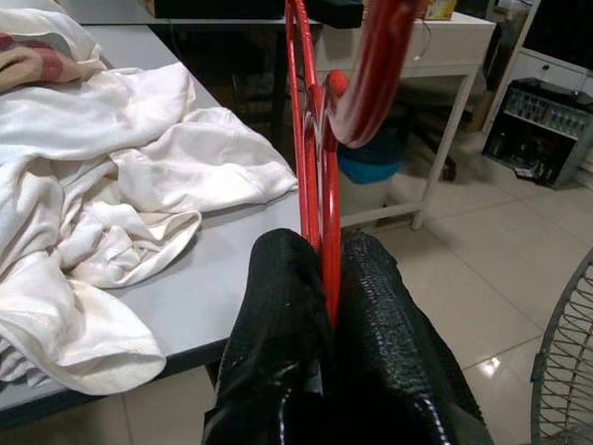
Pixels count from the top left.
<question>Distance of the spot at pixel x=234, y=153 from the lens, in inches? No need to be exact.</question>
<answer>The camera is 15 in from the spot at pixel x=234, y=153.</answer>
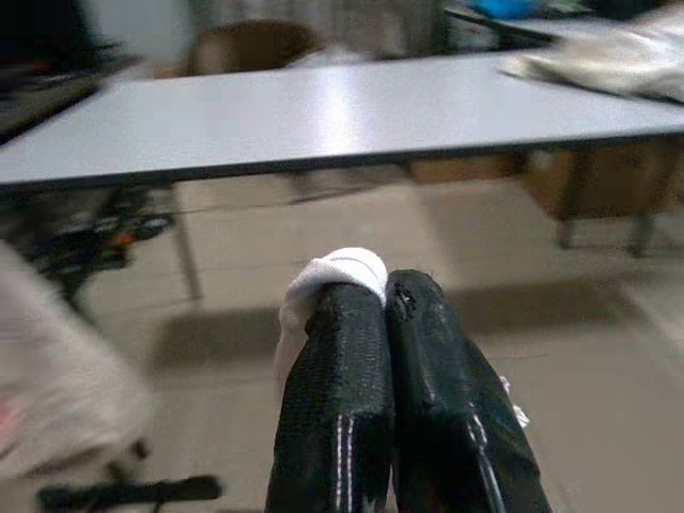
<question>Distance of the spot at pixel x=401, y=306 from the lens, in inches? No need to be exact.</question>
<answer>The camera is 3 in from the spot at pixel x=401, y=306.</answer>
